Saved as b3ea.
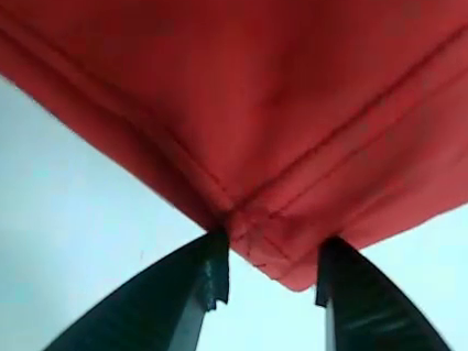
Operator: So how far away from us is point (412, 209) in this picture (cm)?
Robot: Around 13.5cm
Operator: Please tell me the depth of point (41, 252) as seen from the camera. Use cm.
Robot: Around 17.5cm
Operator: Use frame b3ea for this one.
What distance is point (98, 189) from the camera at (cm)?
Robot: Around 15.5cm
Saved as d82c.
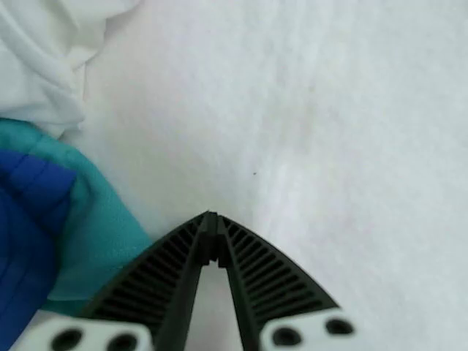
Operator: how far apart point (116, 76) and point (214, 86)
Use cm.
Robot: Around 4.4cm
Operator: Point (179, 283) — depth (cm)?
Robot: Around 9.2cm
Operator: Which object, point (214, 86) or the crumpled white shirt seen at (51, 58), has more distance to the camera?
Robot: Point (214, 86)
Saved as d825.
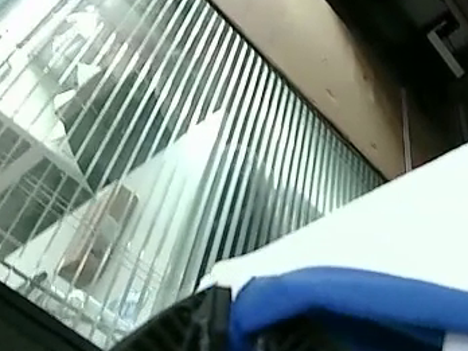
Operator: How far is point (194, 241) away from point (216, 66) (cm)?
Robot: Around 49.6cm
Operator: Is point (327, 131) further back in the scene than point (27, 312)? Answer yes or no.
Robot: Yes
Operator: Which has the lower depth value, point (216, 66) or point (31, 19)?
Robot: Point (31, 19)
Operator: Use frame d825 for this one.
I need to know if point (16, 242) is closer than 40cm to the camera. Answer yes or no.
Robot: No
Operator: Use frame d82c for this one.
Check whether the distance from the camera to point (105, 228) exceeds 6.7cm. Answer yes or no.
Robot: Yes
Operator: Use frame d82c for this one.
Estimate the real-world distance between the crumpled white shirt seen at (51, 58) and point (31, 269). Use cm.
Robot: Around 7.9cm
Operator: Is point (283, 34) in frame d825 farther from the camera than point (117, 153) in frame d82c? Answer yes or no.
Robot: Yes
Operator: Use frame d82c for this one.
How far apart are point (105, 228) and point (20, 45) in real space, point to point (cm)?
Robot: Around 7.1cm
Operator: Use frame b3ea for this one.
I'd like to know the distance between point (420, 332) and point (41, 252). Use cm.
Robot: Around 13.2cm
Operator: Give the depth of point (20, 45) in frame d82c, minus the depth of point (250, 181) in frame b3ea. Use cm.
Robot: -3.8cm
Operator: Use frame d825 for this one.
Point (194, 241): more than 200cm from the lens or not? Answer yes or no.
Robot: No
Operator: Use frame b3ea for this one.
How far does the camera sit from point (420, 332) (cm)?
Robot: Around 9.0cm
